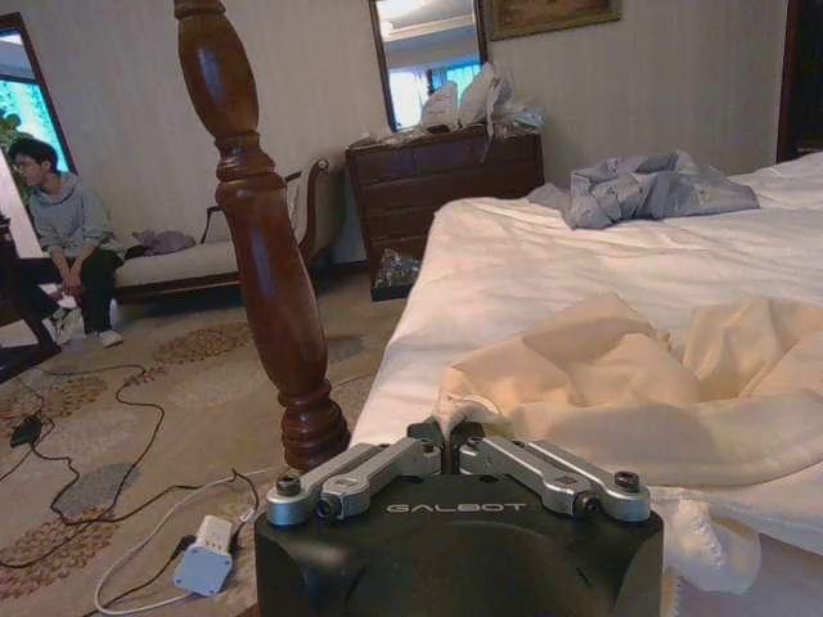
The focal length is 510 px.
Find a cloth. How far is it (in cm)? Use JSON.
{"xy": [70, 217], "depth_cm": 308.5}
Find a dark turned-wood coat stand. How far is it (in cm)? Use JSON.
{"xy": [278, 295], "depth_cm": 67.3}
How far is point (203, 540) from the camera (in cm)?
112.5
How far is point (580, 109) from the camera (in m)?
3.341
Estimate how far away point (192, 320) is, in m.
3.283
